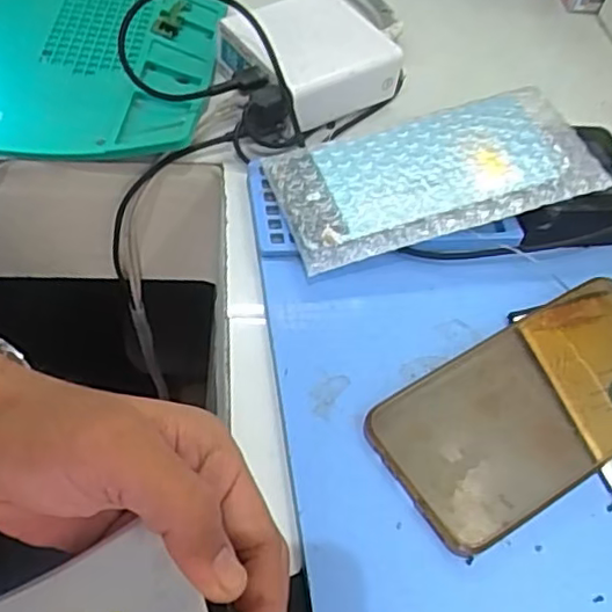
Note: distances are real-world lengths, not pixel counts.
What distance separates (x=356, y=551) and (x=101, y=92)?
32.3cm

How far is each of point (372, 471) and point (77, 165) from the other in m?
0.251

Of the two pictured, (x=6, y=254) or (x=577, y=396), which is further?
(x=6, y=254)

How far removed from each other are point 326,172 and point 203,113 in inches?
3.49

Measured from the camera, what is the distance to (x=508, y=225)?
0.398 m

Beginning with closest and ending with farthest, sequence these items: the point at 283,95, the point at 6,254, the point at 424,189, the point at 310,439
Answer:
the point at 310,439 → the point at 424,189 → the point at 283,95 → the point at 6,254

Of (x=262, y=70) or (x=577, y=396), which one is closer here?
(x=577, y=396)

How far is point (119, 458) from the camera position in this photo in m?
0.215

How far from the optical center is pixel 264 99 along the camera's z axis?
41.5 centimetres

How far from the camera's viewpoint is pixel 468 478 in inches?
12.56

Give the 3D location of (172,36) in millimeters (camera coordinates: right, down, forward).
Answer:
(-93, -187, 487)

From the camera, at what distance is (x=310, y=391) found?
33.6 centimetres

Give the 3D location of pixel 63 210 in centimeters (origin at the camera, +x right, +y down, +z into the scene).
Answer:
(-15.5, -6.1, 44.0)

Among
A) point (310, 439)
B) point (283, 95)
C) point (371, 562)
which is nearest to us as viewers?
point (371, 562)

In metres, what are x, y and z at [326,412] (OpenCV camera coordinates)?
(0.010, 0.050, 0.331)

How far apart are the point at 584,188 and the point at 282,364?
0.193 meters

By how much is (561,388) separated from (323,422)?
0.394 feet

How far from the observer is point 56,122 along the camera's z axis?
423mm

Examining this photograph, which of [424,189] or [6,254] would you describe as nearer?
[424,189]

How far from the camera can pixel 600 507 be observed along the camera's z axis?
12.76 inches

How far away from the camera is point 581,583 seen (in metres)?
0.303

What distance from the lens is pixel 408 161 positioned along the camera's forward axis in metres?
0.391

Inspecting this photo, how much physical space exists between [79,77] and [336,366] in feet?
0.878
